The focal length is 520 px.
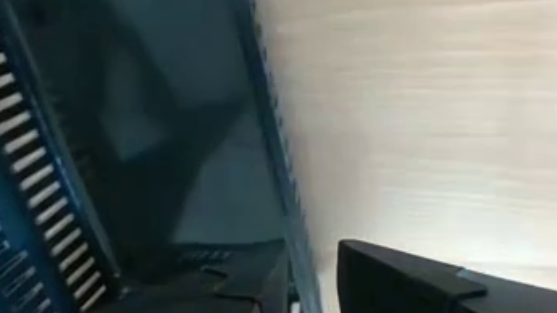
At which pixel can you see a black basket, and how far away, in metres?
[107, 123], 0.191 metres

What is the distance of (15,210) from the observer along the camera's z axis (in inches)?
7.11

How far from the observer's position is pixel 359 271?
0.087 metres

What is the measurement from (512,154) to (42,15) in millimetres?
161

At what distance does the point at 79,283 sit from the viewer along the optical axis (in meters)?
0.204

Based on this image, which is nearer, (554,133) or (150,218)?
(554,133)

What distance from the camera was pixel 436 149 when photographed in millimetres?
166

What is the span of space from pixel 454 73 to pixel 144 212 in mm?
124

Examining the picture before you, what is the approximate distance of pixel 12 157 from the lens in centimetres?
18.1

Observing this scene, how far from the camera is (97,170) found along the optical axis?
0.200m

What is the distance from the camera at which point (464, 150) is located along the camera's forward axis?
0.542 ft

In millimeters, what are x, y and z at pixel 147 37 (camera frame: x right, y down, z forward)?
(-44, -40, 175)

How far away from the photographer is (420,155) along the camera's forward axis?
0.168 meters

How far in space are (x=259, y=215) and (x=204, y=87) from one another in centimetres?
5.1

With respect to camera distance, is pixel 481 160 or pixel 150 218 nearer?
pixel 481 160

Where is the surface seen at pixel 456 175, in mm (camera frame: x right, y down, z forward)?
(56, 6, 169)
